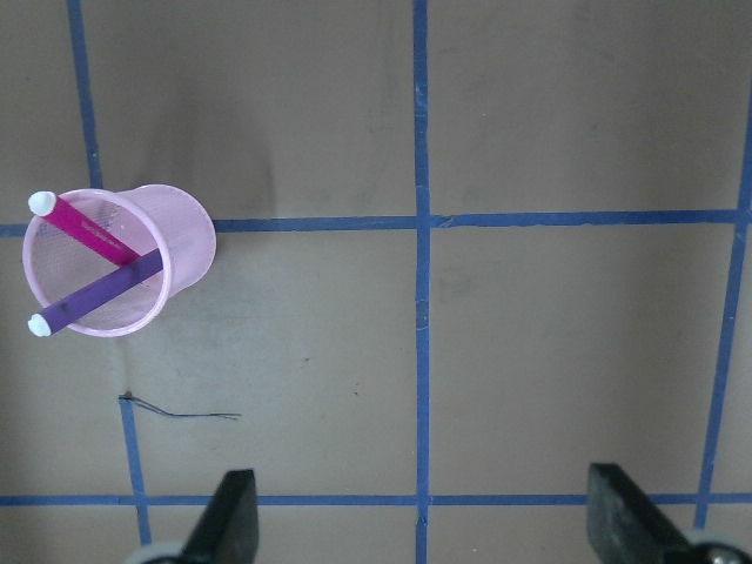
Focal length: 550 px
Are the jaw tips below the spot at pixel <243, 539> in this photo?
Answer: No.
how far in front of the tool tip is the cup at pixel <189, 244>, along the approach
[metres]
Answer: Roughly 0.215 m.
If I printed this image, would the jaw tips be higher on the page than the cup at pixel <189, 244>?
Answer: No.
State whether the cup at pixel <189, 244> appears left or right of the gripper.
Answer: Going by the photo, left.
